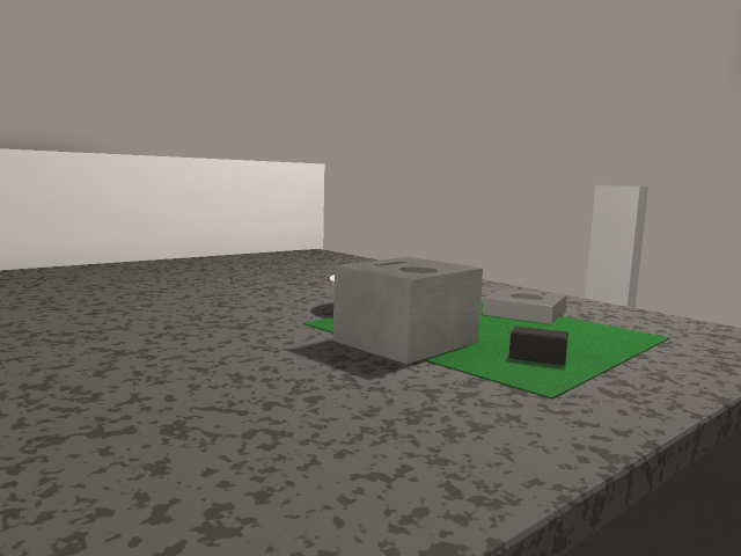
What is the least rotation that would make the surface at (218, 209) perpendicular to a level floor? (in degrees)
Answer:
0
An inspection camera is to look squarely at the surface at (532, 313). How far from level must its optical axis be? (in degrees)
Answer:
0
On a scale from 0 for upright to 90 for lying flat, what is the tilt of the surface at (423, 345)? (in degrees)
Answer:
0
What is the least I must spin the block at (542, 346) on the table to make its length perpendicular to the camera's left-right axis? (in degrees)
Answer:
70
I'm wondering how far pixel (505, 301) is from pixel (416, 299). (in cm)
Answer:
22.5
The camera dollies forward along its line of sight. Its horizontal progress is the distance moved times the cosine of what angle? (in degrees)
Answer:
10
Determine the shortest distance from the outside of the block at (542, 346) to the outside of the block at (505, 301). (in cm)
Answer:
13.3
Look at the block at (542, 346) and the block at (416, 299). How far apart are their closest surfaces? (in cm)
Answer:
4.1
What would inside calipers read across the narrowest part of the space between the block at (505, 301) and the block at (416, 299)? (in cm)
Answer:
10.9
